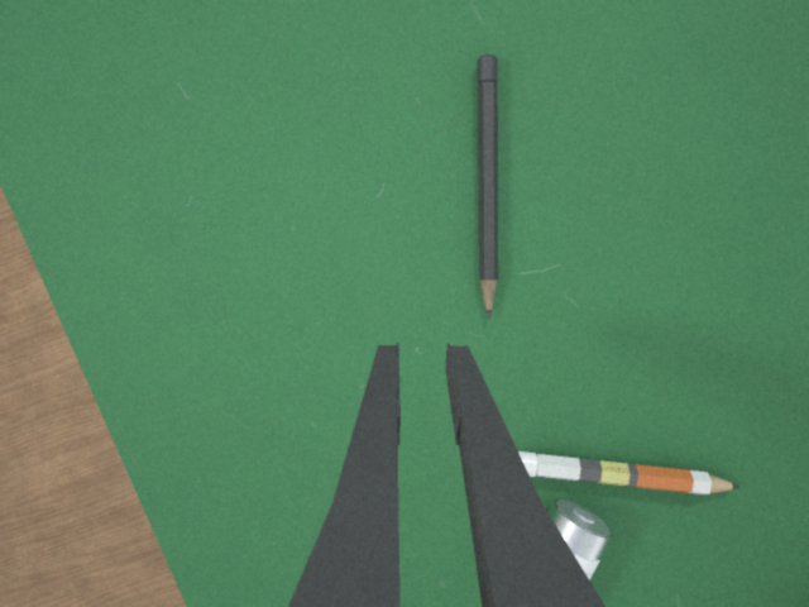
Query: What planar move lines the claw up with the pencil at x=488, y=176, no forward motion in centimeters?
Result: right by 3.0 centimetres / up by 2.9 centimetres
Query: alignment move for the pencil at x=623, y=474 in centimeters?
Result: right by 8.7 centimetres / down by 8.3 centimetres
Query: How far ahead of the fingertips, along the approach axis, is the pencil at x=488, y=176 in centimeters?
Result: approximately 8.4 centimetres
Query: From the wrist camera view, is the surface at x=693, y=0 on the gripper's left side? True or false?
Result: false
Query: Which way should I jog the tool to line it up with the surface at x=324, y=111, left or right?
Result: left
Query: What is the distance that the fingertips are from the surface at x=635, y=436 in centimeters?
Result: approximately 12.9 centimetres
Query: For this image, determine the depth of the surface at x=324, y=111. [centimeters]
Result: approximately 23.1 centimetres
